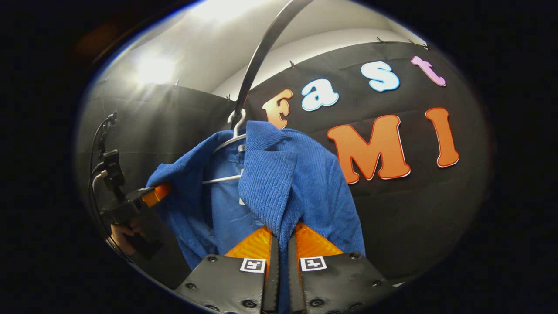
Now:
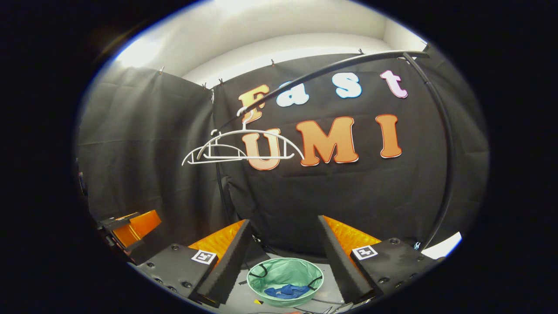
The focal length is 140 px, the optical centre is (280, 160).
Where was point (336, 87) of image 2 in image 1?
[369, 79]
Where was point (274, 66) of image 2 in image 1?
[294, 67]
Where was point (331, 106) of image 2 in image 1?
[367, 103]
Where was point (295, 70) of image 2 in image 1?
[317, 68]
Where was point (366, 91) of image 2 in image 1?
[405, 81]
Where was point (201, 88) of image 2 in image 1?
[225, 100]
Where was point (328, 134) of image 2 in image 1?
[368, 140]
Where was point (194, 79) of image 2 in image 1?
[220, 93]
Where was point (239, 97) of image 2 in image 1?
[263, 106]
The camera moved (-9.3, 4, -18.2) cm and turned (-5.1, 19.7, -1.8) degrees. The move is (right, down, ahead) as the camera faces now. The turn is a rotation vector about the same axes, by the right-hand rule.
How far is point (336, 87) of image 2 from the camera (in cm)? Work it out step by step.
Match in image 1: (369, 79)
Lens distortion: too large to triangulate
Depth ≈ 78.1 cm
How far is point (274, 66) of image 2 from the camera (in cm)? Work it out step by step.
Match in image 1: (294, 67)
Lens distortion: too large to triangulate
Depth ≈ 94.6 cm
